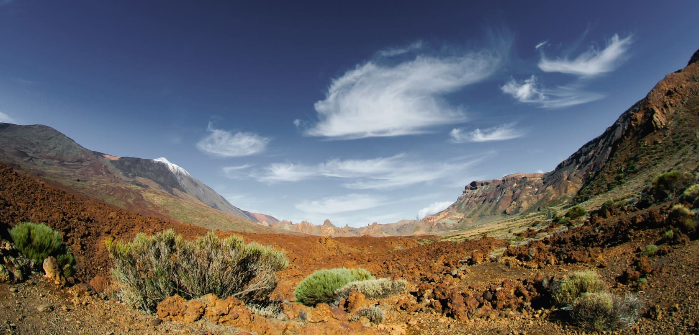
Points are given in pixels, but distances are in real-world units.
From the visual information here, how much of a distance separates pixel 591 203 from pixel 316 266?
92.8 feet

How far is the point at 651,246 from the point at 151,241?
1328 centimetres

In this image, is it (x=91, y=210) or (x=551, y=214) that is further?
(x=551, y=214)

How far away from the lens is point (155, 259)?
745 cm

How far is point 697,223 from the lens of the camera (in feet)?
27.6

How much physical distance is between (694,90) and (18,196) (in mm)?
72211

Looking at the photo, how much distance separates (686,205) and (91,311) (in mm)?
17608

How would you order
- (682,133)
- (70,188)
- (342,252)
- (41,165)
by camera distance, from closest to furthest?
(342,252) < (682,133) < (70,188) < (41,165)

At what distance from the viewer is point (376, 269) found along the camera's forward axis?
1817cm

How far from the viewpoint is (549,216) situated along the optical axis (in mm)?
35281

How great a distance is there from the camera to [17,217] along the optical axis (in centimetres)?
1546

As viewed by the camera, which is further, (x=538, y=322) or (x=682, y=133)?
(x=682, y=133)

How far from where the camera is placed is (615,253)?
9.68 meters

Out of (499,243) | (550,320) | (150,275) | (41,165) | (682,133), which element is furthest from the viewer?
(41,165)

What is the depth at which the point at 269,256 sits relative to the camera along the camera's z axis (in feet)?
31.3

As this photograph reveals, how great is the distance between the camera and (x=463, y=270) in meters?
13.1

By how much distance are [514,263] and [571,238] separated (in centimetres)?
361

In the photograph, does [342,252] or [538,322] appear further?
[342,252]

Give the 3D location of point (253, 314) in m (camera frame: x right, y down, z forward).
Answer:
(-2.13, 3.27, 6.96)

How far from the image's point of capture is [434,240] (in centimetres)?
3997

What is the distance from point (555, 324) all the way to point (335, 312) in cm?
497

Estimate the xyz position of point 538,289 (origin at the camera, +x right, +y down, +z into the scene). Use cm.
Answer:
(480, 308, 793)

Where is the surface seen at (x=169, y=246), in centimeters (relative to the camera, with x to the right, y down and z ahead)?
(-476, 210, 827)
